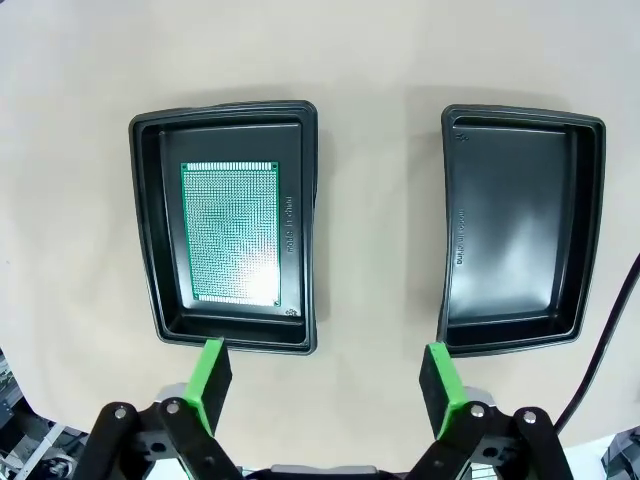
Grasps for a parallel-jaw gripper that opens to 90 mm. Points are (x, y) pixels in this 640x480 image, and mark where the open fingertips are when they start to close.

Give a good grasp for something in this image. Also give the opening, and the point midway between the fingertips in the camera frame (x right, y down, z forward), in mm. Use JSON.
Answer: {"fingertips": [[421, 283], [458, 273]], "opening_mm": 31, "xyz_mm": [95, 23, 270]}

